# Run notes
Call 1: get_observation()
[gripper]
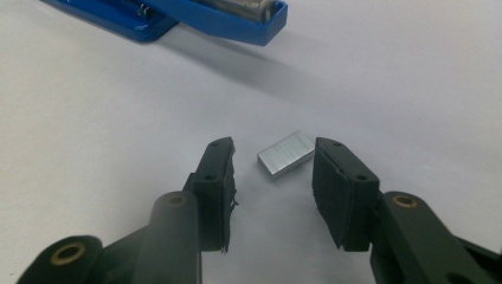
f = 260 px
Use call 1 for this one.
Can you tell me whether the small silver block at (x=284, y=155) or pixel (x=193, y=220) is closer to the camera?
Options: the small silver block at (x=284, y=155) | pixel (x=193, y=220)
pixel (x=193, y=220)
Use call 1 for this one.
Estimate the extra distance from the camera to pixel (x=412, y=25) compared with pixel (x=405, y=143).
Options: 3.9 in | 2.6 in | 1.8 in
1.8 in
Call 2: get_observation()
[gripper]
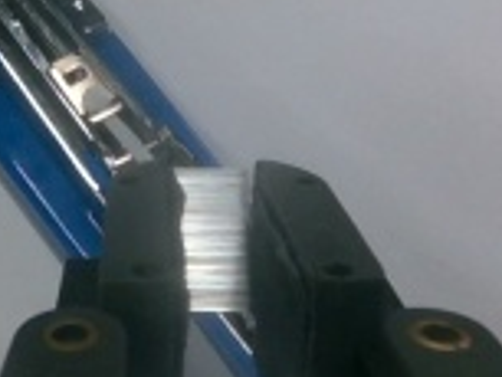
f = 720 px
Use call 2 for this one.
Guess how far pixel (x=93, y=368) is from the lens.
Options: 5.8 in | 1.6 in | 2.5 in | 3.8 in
2.5 in
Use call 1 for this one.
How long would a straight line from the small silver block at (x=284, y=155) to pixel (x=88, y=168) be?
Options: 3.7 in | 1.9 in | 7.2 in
3.7 in
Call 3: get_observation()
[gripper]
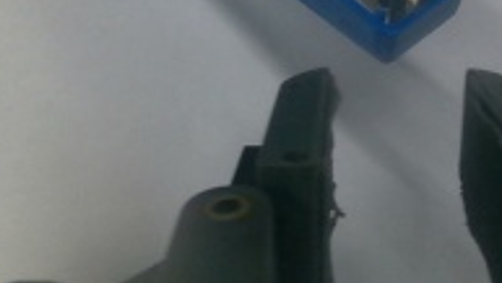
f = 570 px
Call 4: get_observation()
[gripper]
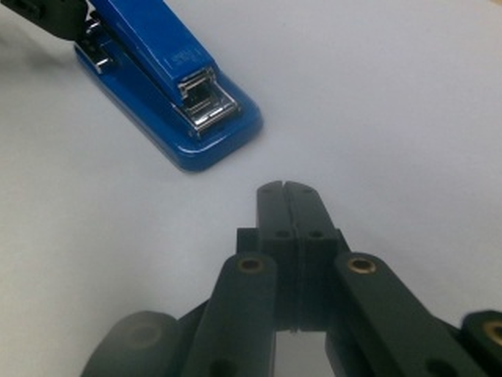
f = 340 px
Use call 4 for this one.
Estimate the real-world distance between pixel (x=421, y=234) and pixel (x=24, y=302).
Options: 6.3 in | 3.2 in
6.3 in
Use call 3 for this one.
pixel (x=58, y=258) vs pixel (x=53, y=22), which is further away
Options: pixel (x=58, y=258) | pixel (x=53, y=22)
pixel (x=53, y=22)
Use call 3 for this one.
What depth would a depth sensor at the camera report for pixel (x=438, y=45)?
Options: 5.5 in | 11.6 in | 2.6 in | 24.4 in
5.5 in
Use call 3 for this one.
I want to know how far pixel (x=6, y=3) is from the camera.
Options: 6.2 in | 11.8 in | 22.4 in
6.2 in
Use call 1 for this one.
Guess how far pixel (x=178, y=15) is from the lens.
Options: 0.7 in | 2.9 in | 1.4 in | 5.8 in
5.8 in
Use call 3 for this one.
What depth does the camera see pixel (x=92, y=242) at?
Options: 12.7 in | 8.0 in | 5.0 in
5.0 in
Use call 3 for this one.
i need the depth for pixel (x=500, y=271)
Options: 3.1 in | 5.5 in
3.1 in
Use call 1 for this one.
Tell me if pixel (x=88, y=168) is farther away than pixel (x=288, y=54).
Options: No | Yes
No
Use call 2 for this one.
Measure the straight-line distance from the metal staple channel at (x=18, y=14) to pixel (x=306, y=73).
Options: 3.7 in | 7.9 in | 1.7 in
3.7 in
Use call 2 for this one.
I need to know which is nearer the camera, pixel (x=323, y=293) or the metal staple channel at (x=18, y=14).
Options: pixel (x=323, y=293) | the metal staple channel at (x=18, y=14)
pixel (x=323, y=293)
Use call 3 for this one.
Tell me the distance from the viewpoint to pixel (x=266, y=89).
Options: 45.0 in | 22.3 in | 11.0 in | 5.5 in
5.5 in
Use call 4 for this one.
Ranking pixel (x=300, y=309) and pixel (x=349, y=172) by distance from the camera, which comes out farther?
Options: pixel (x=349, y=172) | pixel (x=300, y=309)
pixel (x=349, y=172)
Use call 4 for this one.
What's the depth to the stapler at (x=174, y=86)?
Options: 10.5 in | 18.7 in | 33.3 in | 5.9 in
5.9 in
